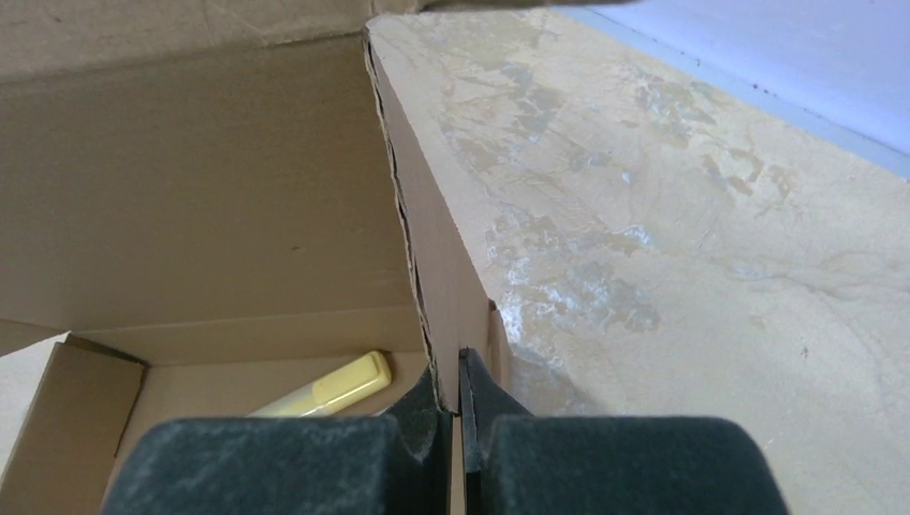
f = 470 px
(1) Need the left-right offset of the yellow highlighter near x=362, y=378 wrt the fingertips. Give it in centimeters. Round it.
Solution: 6 cm to the left
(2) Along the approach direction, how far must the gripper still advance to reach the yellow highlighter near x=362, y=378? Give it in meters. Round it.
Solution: 0.06 m
